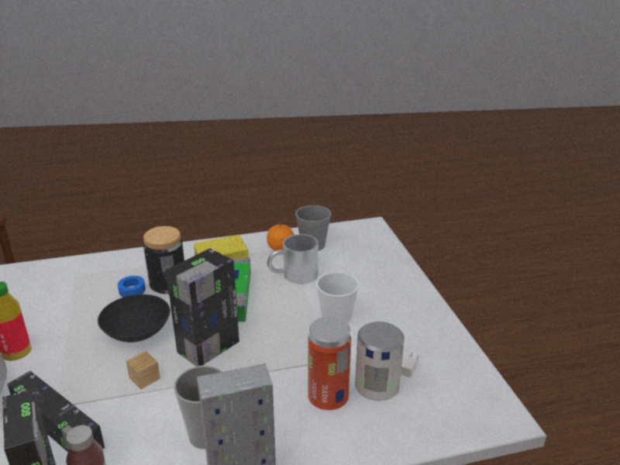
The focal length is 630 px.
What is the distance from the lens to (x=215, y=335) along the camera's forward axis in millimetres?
1081

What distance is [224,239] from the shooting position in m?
1.398

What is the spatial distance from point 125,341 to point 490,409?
2.060ft

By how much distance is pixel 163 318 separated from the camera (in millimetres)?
1166

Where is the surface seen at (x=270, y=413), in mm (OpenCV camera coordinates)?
(-51, 236, 821)

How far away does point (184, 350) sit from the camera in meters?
1.087

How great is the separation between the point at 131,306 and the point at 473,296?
5.313 ft

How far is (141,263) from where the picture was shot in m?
1.372

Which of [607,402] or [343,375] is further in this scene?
[607,402]

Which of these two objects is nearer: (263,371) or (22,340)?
(263,371)

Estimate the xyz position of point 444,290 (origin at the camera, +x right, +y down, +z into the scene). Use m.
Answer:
(0.538, 0.231, 2.513)

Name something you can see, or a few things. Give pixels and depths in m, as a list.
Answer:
- charger (409,366): 1.058 m
- jar (328,363): 0.941 m
- cube (142,370): 1.020 m

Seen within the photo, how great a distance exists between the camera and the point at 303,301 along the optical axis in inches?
49.07

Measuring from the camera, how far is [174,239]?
1.219 metres

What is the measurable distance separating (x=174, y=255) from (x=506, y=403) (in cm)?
66.0

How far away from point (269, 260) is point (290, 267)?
0.045 metres

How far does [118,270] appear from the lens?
134.0cm

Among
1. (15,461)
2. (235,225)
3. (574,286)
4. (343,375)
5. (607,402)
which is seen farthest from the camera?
(235,225)
